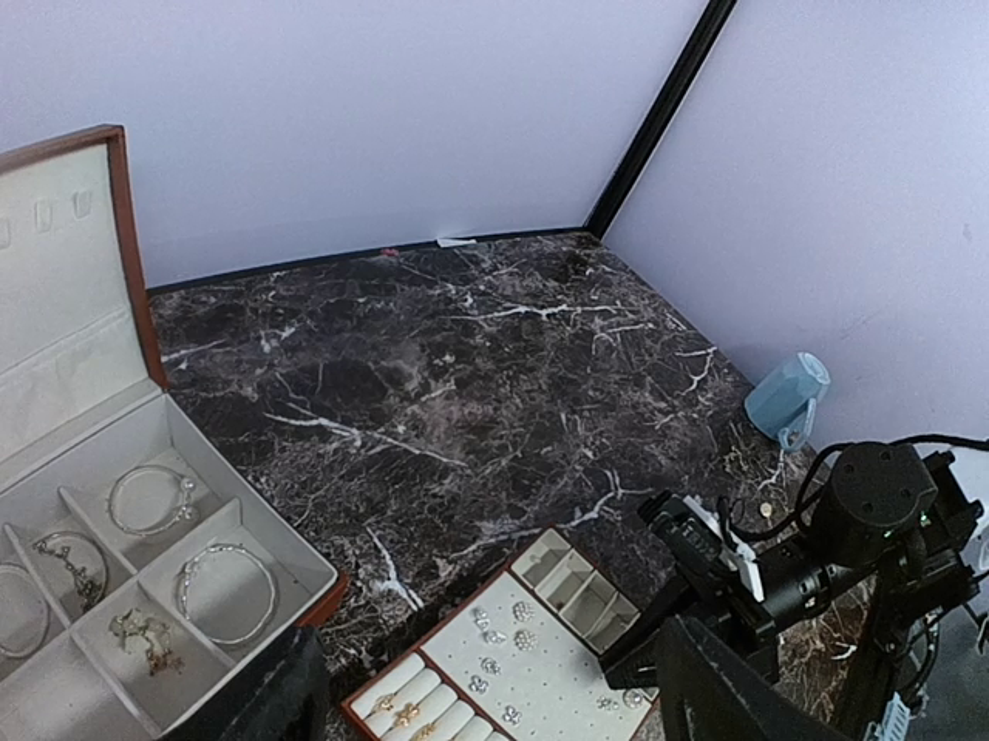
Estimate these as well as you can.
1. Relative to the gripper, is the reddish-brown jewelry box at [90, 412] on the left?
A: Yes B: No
A: Yes
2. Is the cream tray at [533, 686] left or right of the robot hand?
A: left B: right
B: right
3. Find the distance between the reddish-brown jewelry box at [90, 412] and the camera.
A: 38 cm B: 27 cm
B: 27 cm
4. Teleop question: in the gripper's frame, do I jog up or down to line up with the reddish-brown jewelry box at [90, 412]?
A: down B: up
A: down
